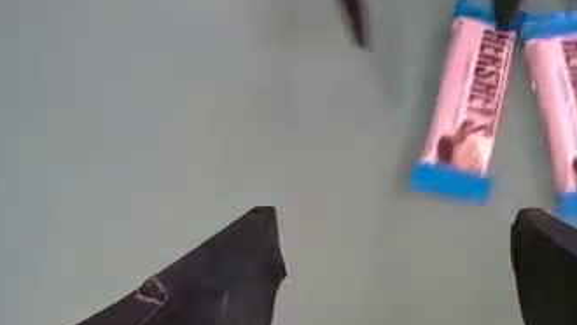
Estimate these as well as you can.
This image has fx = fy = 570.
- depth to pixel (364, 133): 262 mm
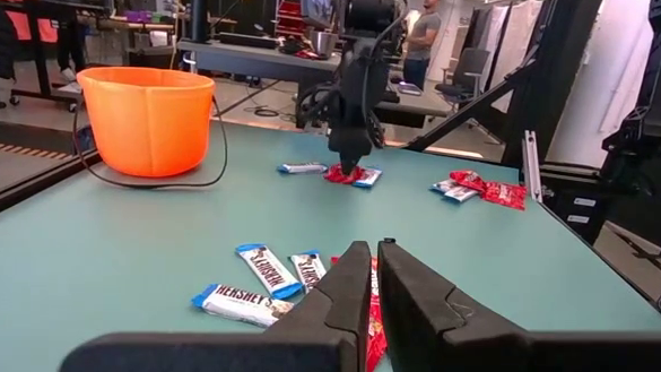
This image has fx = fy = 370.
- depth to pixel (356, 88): 470 mm
